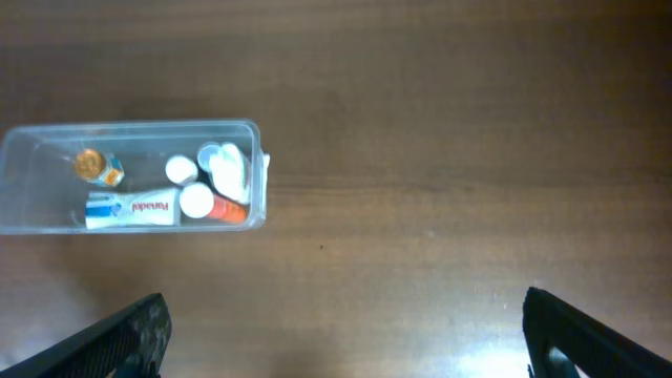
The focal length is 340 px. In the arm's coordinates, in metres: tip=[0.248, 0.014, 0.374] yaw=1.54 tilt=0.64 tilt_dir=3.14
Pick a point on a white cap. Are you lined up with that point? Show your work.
White cap: pixel (196, 197)
Going straight down, the gripper lands at: (339, 272)
Offset right in the image ≈ -0.148 m
Offset up in the image ≈ 0.077 m
Image right, in the arm's axes = (cos(yaw), sin(yaw)) = (cos(1.54), sin(1.54)) = (0.031, 1.000)
Image up, in the arm's axes = (-sin(yaw), cos(yaw)) = (-1.000, 0.031)
Move = offset right * image right + offset up * image up = -0.148 * (0.031, 1.000) + 0.077 * (-1.000, 0.031) = (-0.082, -0.146) m
Target = tip + move = (0.248, 0.014) + (-0.082, -0.146) = (0.166, -0.132) m
Length of the move = sqrt((-0.082)^2 + (-0.146)^2) = 0.167 m
Lined up (within 0.02 m)? 0.167 >= 0.02, so no
